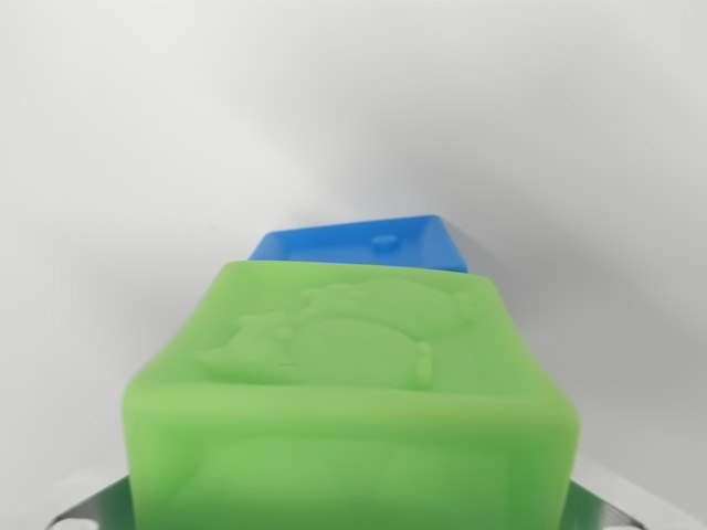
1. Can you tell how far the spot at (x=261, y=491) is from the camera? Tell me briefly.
Approximately 74 mm.
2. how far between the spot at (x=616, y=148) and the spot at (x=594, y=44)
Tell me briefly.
Just about 30 mm.
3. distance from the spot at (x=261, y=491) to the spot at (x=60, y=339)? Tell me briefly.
~138 mm
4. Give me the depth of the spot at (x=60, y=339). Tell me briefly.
Roughly 183 mm from the viewpoint.
